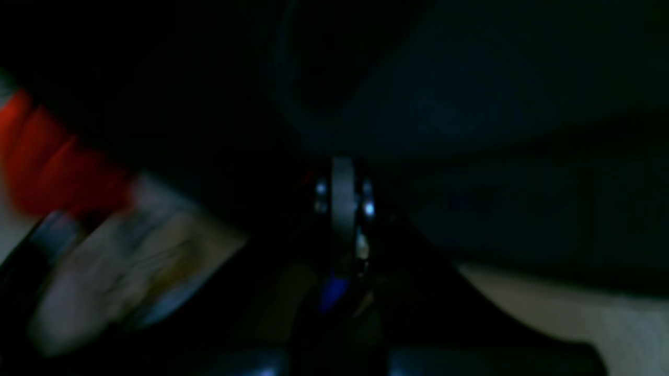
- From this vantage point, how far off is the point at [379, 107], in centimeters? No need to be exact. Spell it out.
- Twenty centimetres.
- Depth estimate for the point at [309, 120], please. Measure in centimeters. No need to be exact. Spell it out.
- Twenty-five centimetres.
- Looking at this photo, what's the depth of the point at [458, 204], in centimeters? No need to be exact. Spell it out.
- Eighteen centimetres.
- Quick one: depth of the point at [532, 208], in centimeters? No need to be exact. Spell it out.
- Fifteen centimetres.
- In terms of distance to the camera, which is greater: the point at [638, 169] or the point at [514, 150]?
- The point at [514, 150].
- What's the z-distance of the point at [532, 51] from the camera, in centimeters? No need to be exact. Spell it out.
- Thirteen centimetres.
